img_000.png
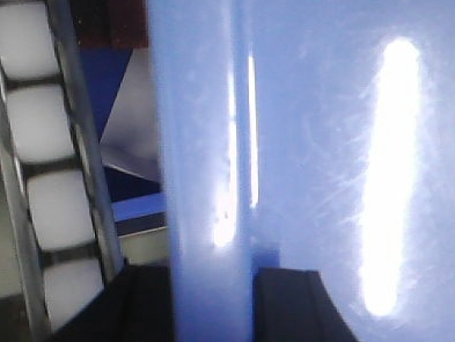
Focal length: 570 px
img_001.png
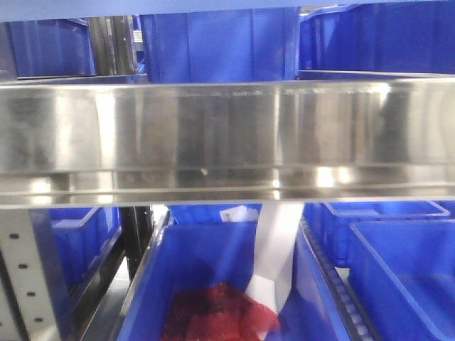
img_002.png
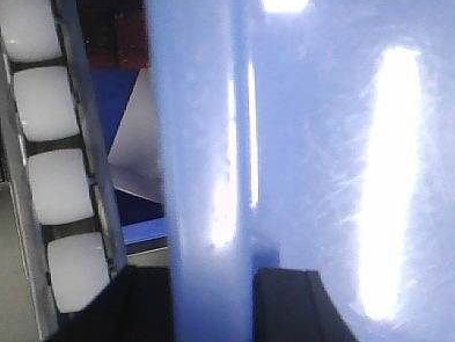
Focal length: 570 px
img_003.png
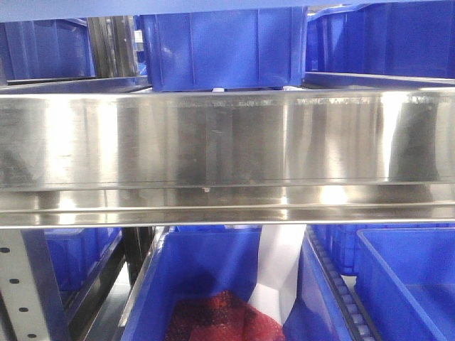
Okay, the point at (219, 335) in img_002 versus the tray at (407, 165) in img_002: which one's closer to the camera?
the point at (219, 335) in img_002
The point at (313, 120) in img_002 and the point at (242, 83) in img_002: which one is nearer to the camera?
the point at (242, 83) in img_002
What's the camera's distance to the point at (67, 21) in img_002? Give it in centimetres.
approx. 24.3 centimeters
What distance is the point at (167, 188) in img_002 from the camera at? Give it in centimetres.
approx. 8.9 centimeters
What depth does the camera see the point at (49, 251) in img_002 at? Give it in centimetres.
approx. 23.3 centimeters
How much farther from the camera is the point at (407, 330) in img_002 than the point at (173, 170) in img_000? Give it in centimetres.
6.9 centimeters
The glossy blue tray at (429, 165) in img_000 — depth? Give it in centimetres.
approx. 14.6 centimeters
